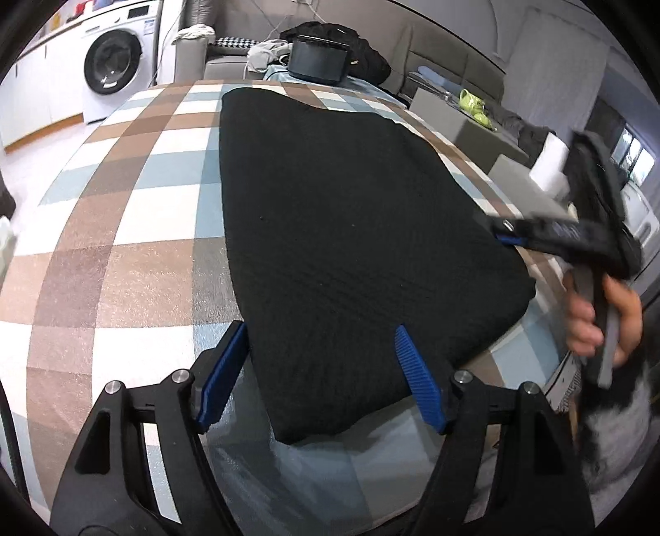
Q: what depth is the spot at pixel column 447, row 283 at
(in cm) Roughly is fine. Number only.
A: 20
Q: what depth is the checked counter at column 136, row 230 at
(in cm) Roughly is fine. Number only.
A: 17
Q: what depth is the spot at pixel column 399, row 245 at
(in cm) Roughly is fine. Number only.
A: 22
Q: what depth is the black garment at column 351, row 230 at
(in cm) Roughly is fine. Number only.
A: 21
